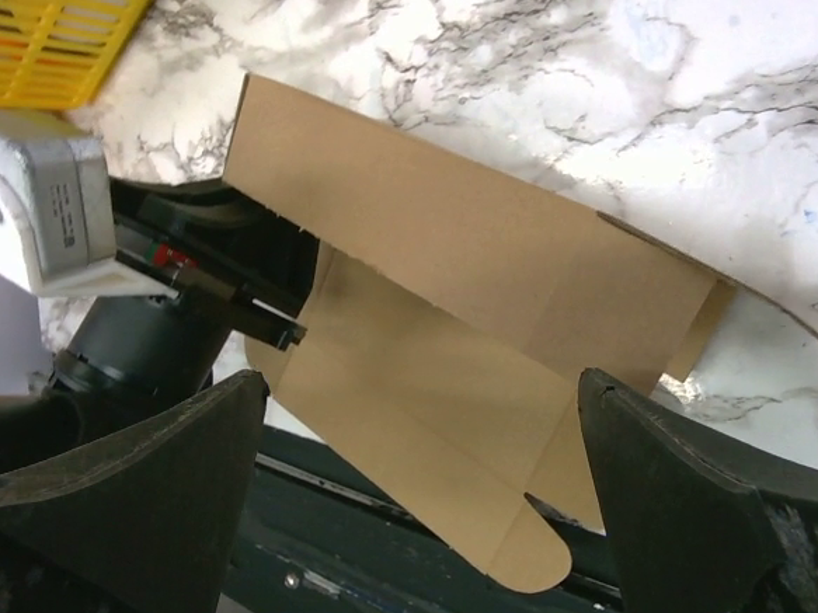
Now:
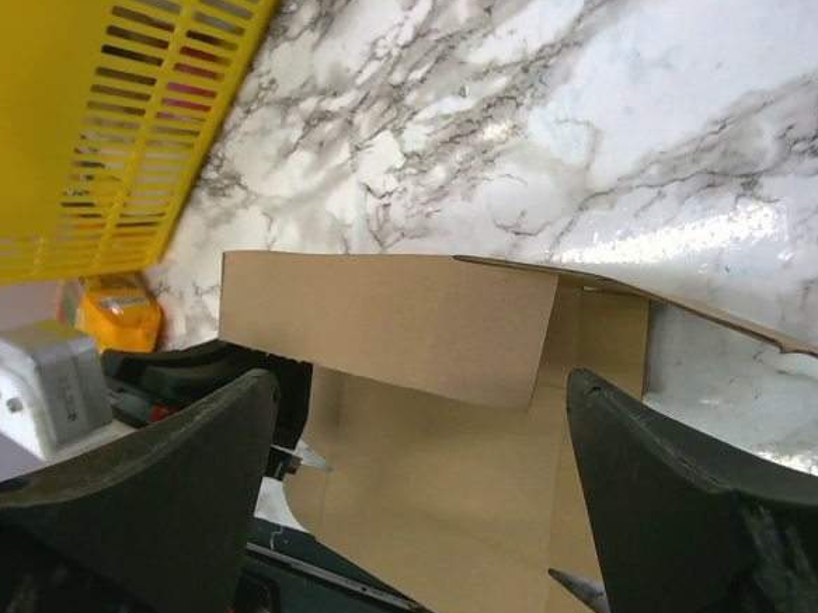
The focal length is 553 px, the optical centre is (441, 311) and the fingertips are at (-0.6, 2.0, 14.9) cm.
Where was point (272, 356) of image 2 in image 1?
[285, 221]
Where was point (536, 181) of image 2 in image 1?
[605, 83]
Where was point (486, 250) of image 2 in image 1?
[529, 152]
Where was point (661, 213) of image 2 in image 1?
[746, 143]
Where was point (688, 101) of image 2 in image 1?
[808, 21]
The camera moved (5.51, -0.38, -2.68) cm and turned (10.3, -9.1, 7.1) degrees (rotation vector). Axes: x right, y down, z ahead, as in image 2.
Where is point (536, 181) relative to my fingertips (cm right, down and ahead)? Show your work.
In image 1: (605, 83)
Lens distortion: small
Without the rotation = (605, 83) rotated by (-10.3, 9.1, -7.1) degrees = (669, 160)
Disparity in x = 669 - 536 = 133 px
Pixels from centre = 669 - 441 = 228 px
Depth = (focal length * move right - pixels from centre * move ahead) / disparity = (553 * 5.51 - 228 * (-2.68)) / 133 = (3047.03 - (-611.04)) / 133 = 3658.07 / 133 = 27.5 cm
Right of the camera = (x - centre x) * depth / focal length = (536 - 441) * 27.5 / 553 = 4.7 cm
Down from the camera = (y - centre y) * depth / focal length = (181 - 311) * 27.5 / 553 = -6.5 cm
From the fingertips = (right, down, depth) - fingertips = (4.7, -6.5, 27.5) - (-0.6, 2.0, 14.9) = (5.3, -8.5, 12.6) cm
Would the fingertips close on that exact spot? no
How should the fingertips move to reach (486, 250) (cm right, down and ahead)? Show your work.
In image 1: (529, 152)
Lens distortion: small
Without the rotation = (529, 152) rotated by (-10.3, 9.1, -7.1) degrees = (603, 237)
Disparity in x = 603 - 486 = 117 px
Pixels from centre = 603 - 441 = 162 px
Depth = (focal length * move right - pixels from centre * move ahead) / disparity = (553 * 5.51 - 162 * (-2.68)) / 117 = (3047.03 - (-434.16)) / 117 = 3481.19 / 117 = 29.8 cm
Right of the camera = (x - centre x) * depth / focal length = (486 - 441) * 29.8 / 553 = 2.4 cm
Down from the camera = (y - centre y) * depth / focal length = (250 - 311) * 29.8 / 553 = -3.3 cm
From the fingertips = (right, down, depth) - fingertips = (2.4, -3.3, 29.8) - (-0.6, 2.0, 14.9) = (3.0, -5.3, 14.9) cm
Would the fingertips close on that exact spot? no
